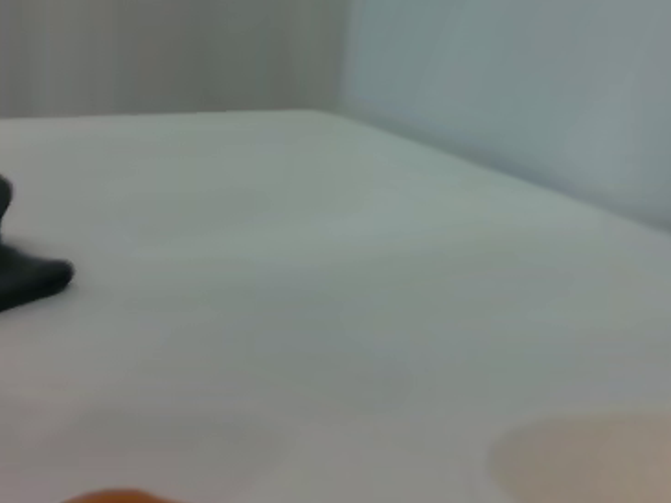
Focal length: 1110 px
the spot at pixel x=328, y=41 depth value ... 0.88 meters
the spot at pixel x=385, y=278 camera depth ... 0.49 meters
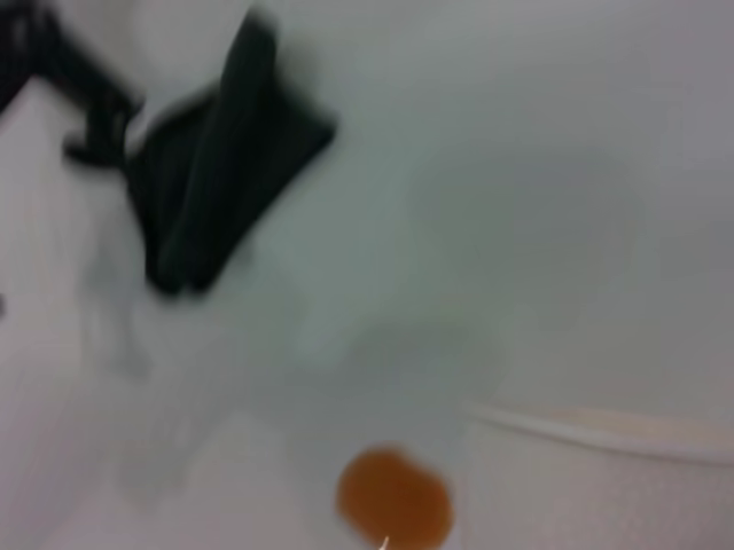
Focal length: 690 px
the spot at pixel x=321, y=421 depth value ... 0.29 meters
the spot at pixel x=398, y=28 camera depth ... 0.38 meters
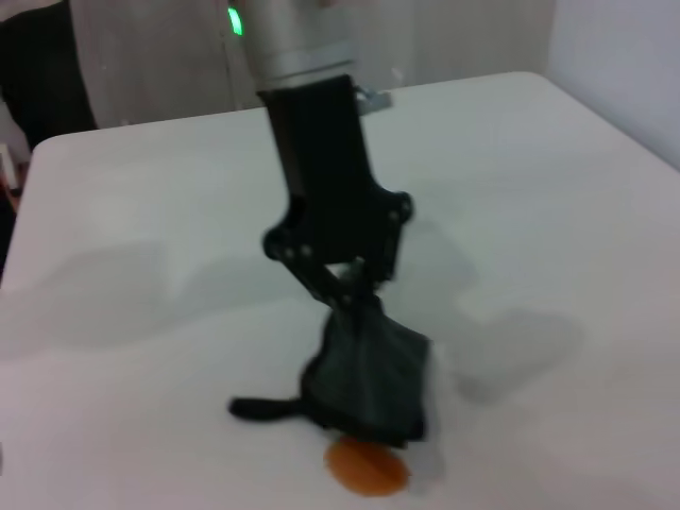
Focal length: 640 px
the spot at pixel x=150, y=72 depth value ... 1.82 meters
the spot at pixel x=547, y=387 camera depth ... 0.40 meters
